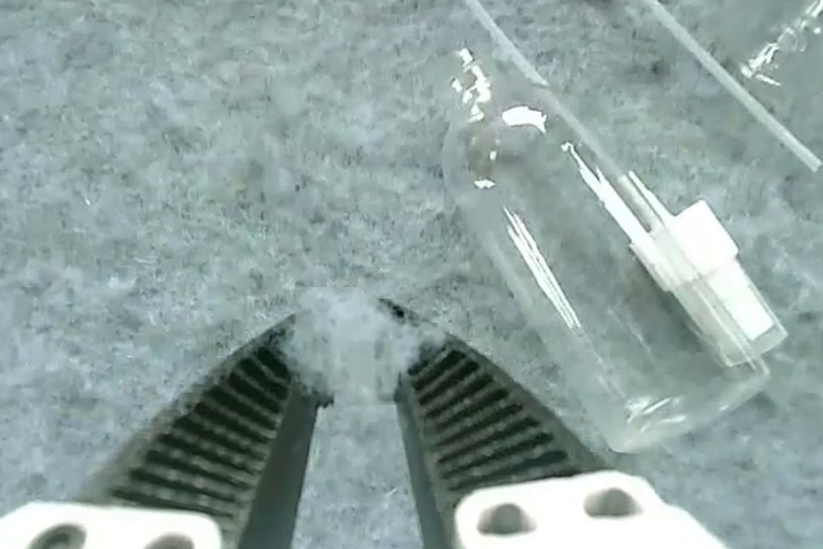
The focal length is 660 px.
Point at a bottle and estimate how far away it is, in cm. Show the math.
Position in the image: (655, 362)
Edge pixels: (489, 62), (715, 418)
Size in the image = sqrt((715 - 489)**2 + (418 - 62)**2) = 422 px
Physical size ~ 12.3 cm
Depth = focal length * physical size / size in the image = 660 * 12.3 / 422 = 19.2 cm
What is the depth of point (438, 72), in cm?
21.4
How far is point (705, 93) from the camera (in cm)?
21.1
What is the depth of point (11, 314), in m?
0.19
